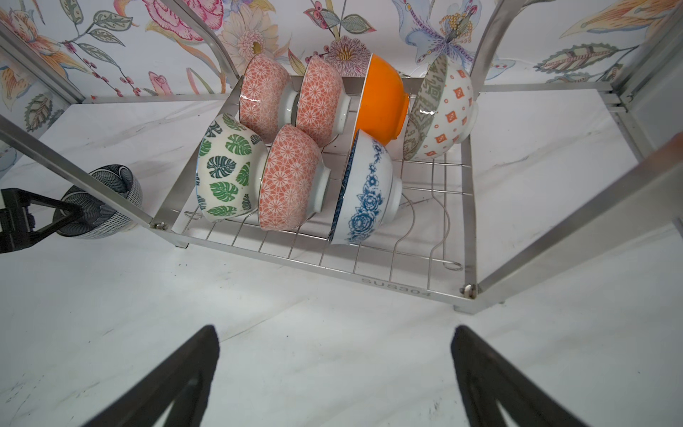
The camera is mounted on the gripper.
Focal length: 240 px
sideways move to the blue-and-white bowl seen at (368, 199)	1.1 inches to the right.
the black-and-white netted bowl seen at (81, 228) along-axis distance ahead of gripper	8.3 inches.
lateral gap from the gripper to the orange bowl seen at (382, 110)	2.1 inches to the right.
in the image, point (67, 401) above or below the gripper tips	Below.
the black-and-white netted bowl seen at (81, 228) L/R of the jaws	Left.
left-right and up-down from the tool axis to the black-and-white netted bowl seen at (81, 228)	13.6 inches to the left, 3.3 inches down.
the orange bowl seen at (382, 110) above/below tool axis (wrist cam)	2.2 inches up.
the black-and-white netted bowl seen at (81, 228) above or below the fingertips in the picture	Above.
